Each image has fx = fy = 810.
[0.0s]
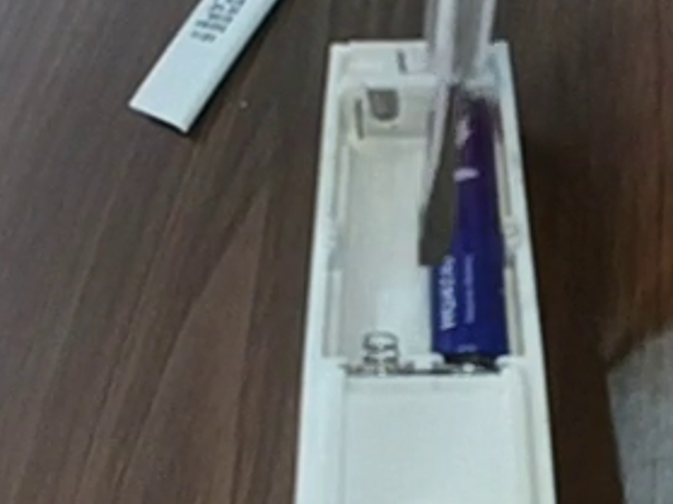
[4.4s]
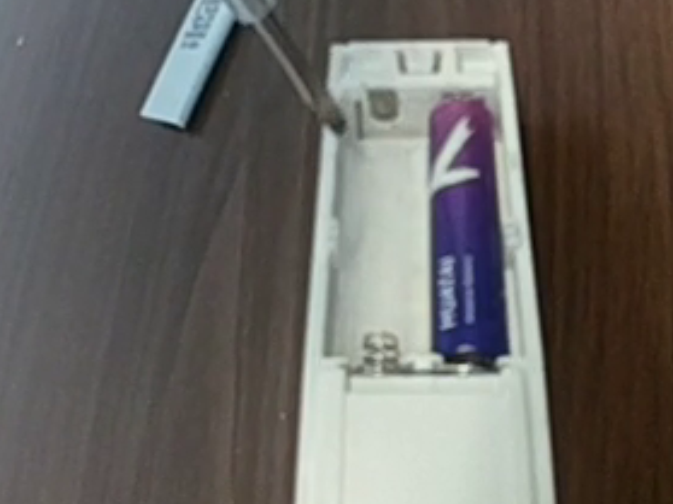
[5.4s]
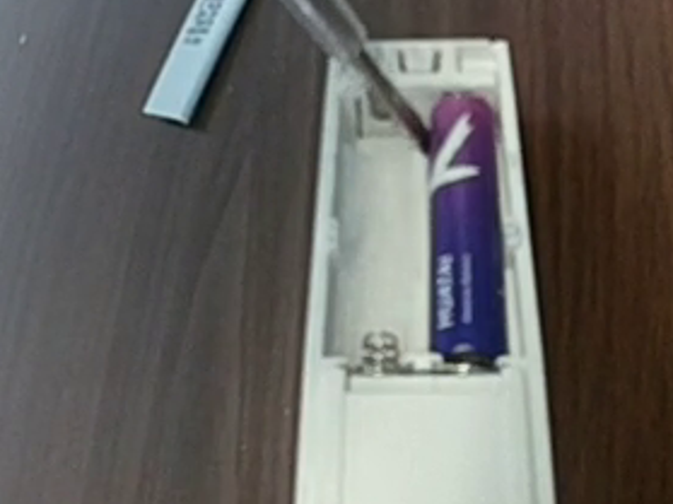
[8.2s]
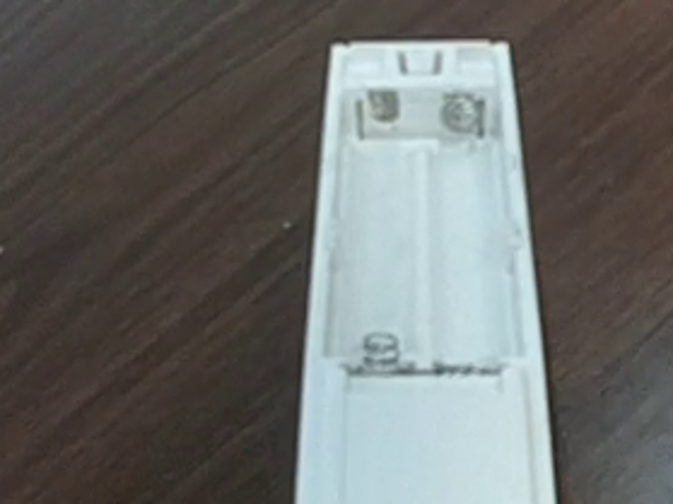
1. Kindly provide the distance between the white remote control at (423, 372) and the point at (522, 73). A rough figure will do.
5in
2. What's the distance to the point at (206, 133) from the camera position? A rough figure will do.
9in
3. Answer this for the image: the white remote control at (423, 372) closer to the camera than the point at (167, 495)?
Yes
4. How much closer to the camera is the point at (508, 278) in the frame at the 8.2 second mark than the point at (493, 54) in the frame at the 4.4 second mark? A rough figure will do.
1in
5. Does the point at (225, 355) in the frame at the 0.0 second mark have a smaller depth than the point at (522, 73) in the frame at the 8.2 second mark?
Yes
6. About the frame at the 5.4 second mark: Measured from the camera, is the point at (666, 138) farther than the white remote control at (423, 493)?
Yes
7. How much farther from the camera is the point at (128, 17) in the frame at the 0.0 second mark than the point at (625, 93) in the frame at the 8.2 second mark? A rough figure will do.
3in
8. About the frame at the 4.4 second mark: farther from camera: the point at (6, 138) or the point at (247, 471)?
The point at (6, 138)
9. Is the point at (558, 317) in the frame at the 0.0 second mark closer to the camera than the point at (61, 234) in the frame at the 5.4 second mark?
Yes
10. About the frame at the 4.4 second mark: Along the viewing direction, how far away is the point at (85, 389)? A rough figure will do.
9in
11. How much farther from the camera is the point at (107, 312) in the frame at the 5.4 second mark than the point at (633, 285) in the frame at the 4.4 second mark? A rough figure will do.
5in
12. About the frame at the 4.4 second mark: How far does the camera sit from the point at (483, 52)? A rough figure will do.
5in
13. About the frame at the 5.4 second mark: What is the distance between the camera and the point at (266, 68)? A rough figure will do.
8in
